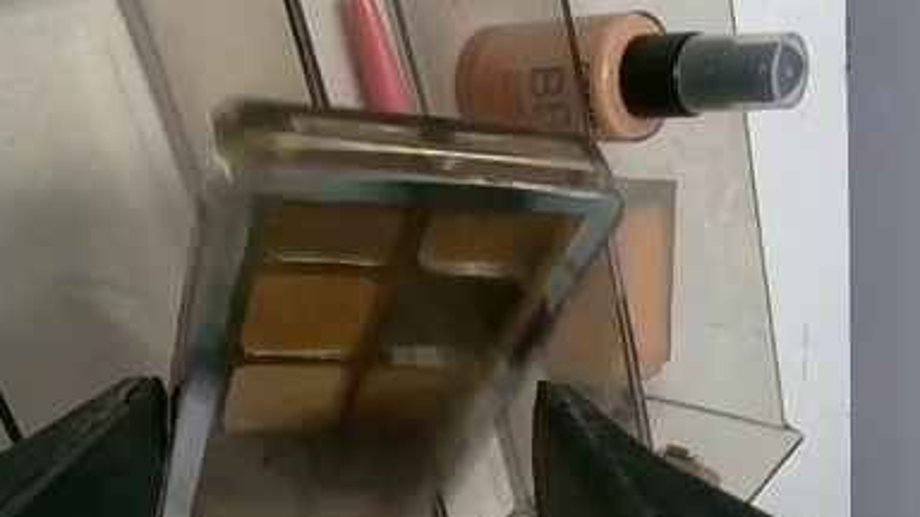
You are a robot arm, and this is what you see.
1. State whether the bottle at <645, 75> appears left or right of the gripper.
[1] right [2] left
1
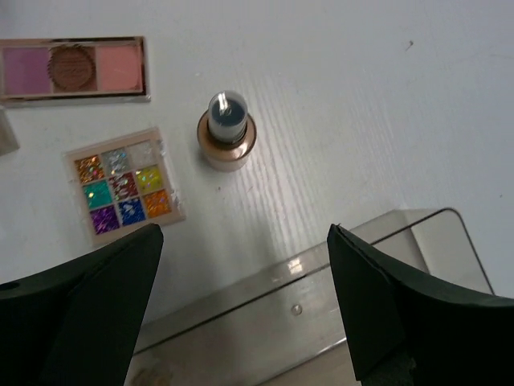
2. State whether the multicoloured palette at <125, 192> appears left or right of the gripper.
[1] right [2] left
2
